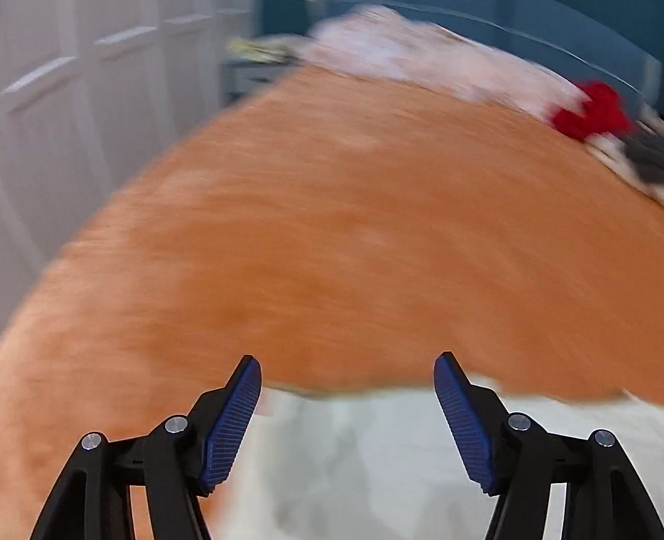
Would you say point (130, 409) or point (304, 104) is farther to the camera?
point (304, 104)

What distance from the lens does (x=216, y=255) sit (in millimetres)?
363

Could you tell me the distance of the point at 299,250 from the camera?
375 millimetres

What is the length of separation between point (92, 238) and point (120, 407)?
0.286 m

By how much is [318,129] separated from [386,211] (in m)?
0.318

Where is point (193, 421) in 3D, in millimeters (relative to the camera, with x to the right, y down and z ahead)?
(-39, 42, 75)

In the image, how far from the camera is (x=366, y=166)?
1.720ft

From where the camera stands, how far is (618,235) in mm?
440

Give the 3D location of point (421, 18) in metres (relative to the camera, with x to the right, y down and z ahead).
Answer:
(0.404, -1.216, 1.118)

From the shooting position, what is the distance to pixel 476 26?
106.6 cm

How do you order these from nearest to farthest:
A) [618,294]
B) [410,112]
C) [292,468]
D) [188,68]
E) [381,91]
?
[292,468] < [618,294] < [410,112] < [381,91] < [188,68]

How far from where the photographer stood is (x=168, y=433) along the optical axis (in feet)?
0.224

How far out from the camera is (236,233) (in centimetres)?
39.1

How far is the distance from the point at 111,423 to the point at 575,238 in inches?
26.67

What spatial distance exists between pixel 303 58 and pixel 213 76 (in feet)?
1.905

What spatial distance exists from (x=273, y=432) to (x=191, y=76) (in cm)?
159.7

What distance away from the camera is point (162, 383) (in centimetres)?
24.9

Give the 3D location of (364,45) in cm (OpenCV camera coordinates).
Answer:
(11.2, -87.4, 100.4)

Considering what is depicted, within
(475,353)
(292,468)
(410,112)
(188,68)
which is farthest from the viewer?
(188,68)

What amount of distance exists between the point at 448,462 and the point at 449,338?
132 millimetres

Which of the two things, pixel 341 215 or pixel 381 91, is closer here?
pixel 341 215

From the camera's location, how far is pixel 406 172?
517 mm
